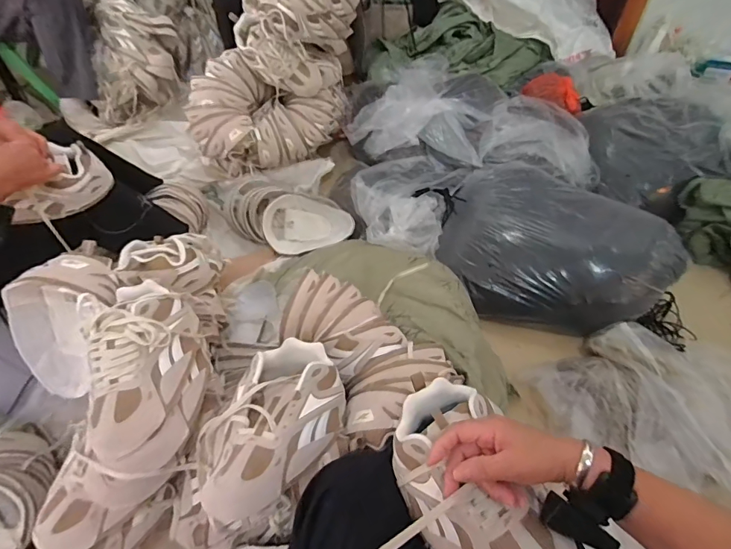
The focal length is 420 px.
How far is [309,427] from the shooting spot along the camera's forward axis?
56.4 cm

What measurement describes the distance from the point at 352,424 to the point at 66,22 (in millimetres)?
1488

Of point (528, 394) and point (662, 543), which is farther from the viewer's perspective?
point (528, 394)

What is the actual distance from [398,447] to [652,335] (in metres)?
0.745

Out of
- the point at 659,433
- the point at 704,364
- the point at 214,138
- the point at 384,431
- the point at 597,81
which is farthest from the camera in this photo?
the point at 597,81

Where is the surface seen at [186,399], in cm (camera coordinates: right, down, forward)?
(-24.3, 17.2, 60.8)

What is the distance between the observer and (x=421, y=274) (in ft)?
2.832

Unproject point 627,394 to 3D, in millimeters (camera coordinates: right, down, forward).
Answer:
(550, 253, 826)

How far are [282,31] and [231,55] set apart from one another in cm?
18.5

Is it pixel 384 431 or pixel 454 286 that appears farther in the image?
pixel 454 286

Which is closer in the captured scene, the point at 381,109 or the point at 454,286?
the point at 454,286

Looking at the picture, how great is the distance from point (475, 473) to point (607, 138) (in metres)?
1.102

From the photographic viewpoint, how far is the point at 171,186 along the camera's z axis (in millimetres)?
1150

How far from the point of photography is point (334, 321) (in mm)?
709

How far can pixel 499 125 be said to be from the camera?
1216 mm

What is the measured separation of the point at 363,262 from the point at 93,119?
114.2cm

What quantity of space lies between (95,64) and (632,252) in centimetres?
167.0

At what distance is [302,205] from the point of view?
1.146m

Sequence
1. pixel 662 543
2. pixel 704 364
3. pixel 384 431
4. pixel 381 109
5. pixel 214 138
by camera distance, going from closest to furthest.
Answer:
pixel 662 543
pixel 384 431
pixel 704 364
pixel 214 138
pixel 381 109

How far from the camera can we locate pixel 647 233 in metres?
0.951

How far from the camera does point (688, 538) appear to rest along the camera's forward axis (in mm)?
339

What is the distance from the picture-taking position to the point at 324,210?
1141mm

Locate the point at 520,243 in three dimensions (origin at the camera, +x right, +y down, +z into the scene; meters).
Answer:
(0.376, -0.074, 0.977)
